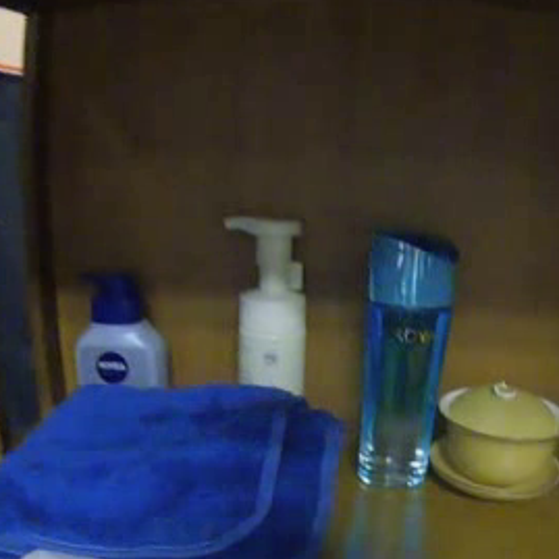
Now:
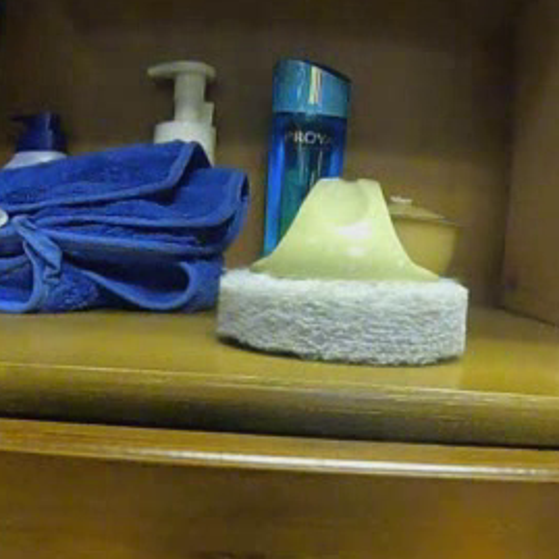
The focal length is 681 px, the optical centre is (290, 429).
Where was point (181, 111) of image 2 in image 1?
[266, 279]
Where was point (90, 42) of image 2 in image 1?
[151, 168]
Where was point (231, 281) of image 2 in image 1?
out of view
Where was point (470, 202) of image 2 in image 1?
out of view
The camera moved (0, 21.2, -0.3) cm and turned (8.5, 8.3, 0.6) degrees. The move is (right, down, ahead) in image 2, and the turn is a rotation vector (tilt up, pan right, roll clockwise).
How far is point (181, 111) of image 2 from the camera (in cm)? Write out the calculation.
Match in image 1: (266, 279)
Lens distortion: too large to triangulate
Depth: about 42.8 cm
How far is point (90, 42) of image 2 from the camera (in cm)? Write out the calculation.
Match in image 1: (151, 168)
Lens distortion: too large to triangulate
Depth: about 43.6 cm
